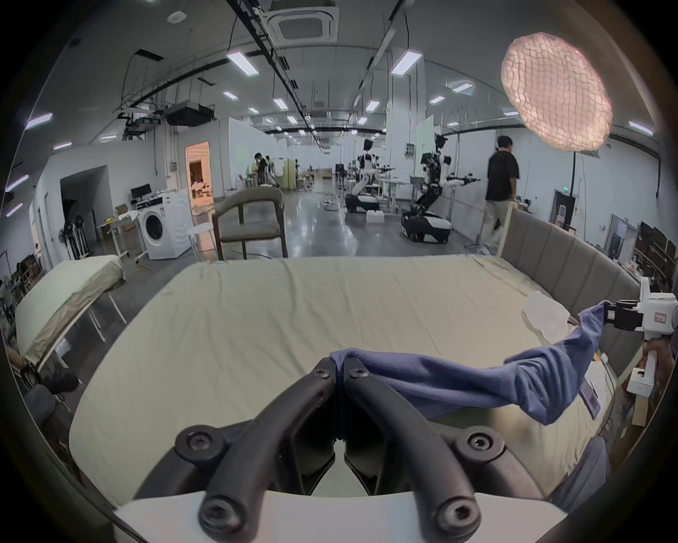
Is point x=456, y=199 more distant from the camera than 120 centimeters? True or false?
True.
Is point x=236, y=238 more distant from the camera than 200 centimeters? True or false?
False.
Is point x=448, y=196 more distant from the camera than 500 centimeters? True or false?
False.
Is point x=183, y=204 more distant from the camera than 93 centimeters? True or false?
True.
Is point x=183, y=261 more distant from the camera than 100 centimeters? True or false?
True.
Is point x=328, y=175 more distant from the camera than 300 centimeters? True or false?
True.
